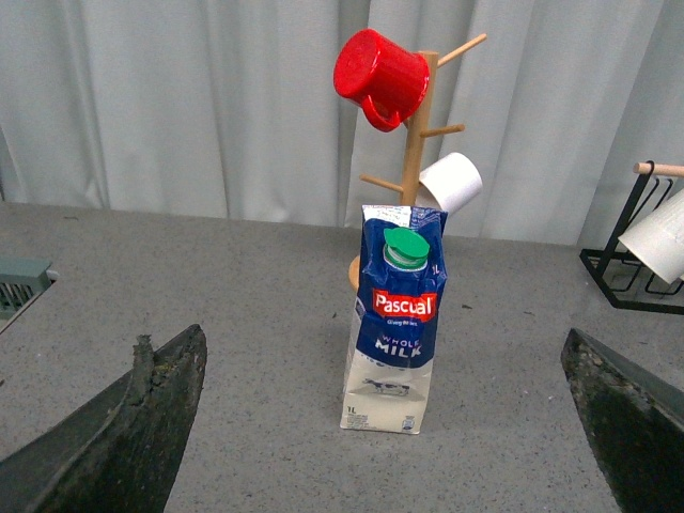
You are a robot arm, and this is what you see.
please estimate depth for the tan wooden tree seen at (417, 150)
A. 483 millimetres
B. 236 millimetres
A. 483 millimetres
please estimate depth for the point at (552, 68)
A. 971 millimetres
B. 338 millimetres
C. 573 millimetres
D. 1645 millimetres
C. 573 millimetres
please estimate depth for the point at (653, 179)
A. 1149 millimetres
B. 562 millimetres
B. 562 millimetres
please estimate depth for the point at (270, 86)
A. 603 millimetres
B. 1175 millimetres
A. 603 millimetres
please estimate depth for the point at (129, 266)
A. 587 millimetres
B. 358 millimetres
A. 587 millimetres
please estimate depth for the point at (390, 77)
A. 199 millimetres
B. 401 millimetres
B. 401 millimetres
